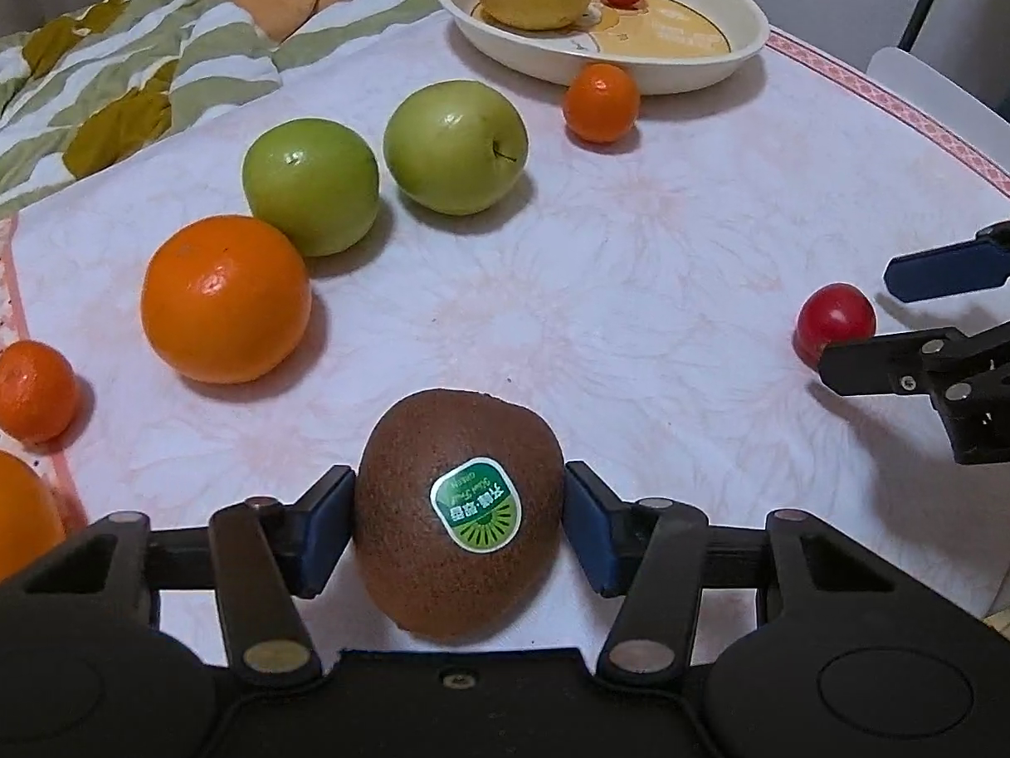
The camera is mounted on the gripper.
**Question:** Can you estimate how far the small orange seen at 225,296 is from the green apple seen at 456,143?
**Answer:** ~97 millimetres

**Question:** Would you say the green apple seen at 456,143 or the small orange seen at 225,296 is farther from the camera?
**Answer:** The green apple

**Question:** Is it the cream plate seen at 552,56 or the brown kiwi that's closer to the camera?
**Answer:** The brown kiwi

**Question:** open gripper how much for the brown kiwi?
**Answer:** ~48 millimetres

